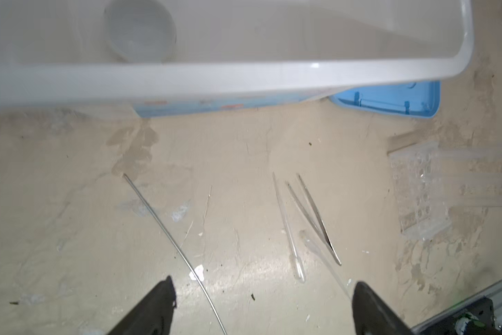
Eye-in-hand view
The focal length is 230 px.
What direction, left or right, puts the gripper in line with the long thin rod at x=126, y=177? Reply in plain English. Horizontally, the long thin rod at x=126, y=177 is offset from the gripper to the left.
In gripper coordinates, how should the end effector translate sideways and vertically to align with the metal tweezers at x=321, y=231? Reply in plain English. The alignment correction needed for the metal tweezers at x=321, y=231 in the gripper's own frame is 8.7cm to the right and 14.3cm down.
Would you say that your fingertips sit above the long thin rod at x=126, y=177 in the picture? No.
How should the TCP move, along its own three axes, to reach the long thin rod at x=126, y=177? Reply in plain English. The TCP reaches the long thin rod at x=126, y=177 after a tool-frame translation of 14.0cm to the left, 3.4cm down and 15.0cm forward.
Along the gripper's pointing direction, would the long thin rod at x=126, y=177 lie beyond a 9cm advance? yes
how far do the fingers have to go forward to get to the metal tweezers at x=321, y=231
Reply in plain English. Ignoring sideways offset, the metal tweezers at x=321, y=231 is ahead of the fingertips along the approach axis by 19.4cm.
